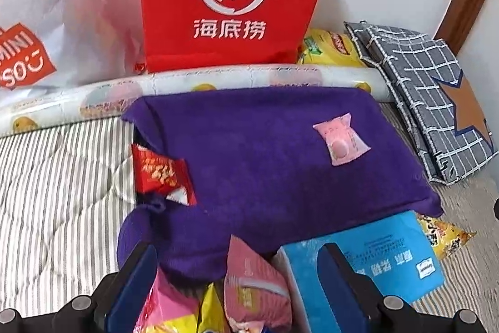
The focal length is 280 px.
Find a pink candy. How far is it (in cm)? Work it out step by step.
Position in the image: (341, 140)
Opposite edges: (332, 119), (353, 160)
Size in the image = sqrt((353 - 332)**2 + (160 - 119)**2) = 46 px
Actual size ~ 5.9 cm
Distance from the camera = focal length * actual size / size in the image = 280 * 5.9 / 46 = 35.9 cm
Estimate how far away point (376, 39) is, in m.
0.38
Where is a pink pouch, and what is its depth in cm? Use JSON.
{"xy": [255, 290], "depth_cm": 17.6}
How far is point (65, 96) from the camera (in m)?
0.29
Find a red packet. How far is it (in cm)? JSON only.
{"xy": [162, 174], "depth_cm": 25.3}
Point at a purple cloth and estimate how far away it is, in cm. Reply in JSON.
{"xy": [264, 168], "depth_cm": 31.6}
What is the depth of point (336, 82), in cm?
37.8
